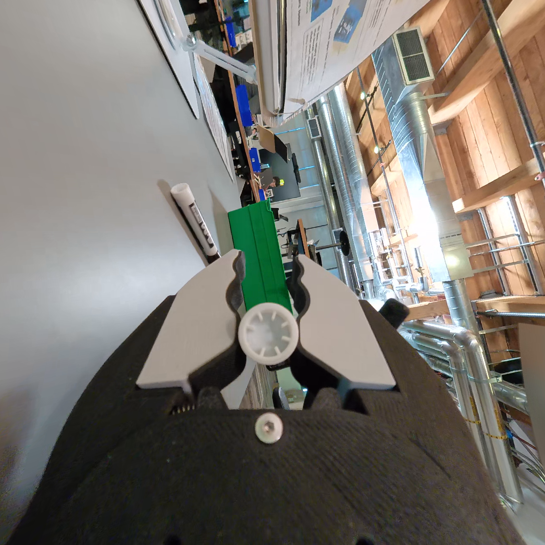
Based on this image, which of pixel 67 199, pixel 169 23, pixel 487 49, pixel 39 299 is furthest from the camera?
pixel 487 49

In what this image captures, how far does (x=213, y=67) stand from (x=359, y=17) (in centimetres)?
245.9

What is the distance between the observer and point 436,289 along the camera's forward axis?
3.10 metres

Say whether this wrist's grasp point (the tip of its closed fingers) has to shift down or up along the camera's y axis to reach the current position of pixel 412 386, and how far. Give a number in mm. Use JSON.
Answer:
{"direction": "down", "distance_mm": 40}

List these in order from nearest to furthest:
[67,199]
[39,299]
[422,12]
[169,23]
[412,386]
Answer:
[412,386]
[39,299]
[67,199]
[169,23]
[422,12]

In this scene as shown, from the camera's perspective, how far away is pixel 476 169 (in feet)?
9.44

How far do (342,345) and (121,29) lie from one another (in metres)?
0.30

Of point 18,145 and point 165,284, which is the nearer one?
point 18,145

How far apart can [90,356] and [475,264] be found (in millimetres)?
4017

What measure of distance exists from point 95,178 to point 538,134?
3.56 meters

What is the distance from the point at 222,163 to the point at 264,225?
23.6 cm

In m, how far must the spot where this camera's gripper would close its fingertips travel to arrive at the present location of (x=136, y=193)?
0.11

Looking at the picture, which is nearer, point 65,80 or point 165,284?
point 65,80

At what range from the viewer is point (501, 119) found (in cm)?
249.4

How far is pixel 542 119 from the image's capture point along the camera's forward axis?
2.12 m

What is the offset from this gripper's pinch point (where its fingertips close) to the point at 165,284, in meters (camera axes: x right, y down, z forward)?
(-0.083, 0.019, 0.036)

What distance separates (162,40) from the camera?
0.947 ft

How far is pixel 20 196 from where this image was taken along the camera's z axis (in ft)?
0.28

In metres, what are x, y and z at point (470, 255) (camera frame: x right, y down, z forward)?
(2.599, -0.229, 3.005)

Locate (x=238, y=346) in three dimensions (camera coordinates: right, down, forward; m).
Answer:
(-0.011, 0.024, 0.074)

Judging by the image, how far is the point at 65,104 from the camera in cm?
11.6

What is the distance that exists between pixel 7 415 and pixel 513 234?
3625 millimetres

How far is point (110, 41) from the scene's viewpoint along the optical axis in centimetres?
17.0

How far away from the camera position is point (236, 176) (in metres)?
3.42

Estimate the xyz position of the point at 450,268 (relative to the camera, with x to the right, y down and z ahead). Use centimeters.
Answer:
(198.3, -3.9, 254.2)

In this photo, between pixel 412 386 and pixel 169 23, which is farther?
pixel 169 23

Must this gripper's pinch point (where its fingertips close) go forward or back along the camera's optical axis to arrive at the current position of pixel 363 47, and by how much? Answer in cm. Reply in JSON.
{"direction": "forward", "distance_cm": 27.8}
